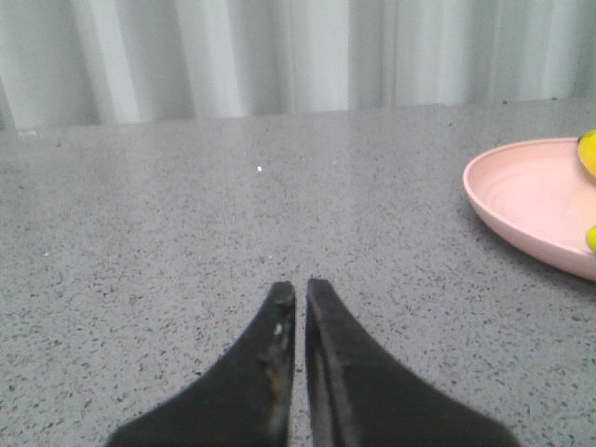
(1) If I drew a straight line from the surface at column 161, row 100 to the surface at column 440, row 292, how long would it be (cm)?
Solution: 50.5
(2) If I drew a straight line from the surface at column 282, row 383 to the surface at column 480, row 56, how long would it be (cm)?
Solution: 63.3
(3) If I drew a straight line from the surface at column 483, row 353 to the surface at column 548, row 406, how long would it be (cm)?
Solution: 3.3
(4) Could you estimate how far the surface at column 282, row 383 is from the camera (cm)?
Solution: 6.8
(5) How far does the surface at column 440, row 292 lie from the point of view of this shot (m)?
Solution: 0.251
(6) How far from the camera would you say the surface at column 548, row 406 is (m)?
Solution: 0.182
